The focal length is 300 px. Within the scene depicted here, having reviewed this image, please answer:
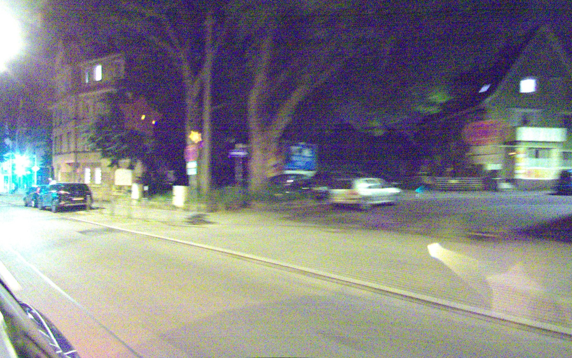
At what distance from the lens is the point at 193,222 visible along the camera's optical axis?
10518mm

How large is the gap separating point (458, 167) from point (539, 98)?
7787mm

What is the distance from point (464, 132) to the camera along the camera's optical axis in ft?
87.8

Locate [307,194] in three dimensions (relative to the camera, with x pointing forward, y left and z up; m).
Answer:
(15.59, -1.34, -0.81)

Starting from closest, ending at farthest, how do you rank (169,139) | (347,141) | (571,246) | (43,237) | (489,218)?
(571,246)
(43,237)
(489,218)
(169,139)
(347,141)

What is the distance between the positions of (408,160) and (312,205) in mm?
30556

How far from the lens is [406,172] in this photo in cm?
4109

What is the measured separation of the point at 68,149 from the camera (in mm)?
30401

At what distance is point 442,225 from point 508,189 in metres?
18.2

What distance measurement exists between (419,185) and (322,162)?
8.31 metres

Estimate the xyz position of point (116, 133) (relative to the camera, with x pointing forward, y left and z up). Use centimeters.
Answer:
(2070, 1153, 303)

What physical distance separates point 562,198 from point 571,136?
12556mm

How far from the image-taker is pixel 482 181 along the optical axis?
24417mm

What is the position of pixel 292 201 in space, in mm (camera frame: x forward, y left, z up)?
(14399, -532, -1093)

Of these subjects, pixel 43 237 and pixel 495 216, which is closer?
pixel 43 237

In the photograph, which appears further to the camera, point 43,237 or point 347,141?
point 347,141

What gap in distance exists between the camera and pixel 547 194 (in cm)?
1909

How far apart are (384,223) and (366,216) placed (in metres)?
1.44

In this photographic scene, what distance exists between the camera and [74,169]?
30895 mm

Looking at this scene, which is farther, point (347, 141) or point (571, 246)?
point (347, 141)

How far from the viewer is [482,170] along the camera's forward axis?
2447 cm

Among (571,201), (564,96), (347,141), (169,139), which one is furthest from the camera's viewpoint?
(347,141)

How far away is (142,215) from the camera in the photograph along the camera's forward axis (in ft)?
46.9
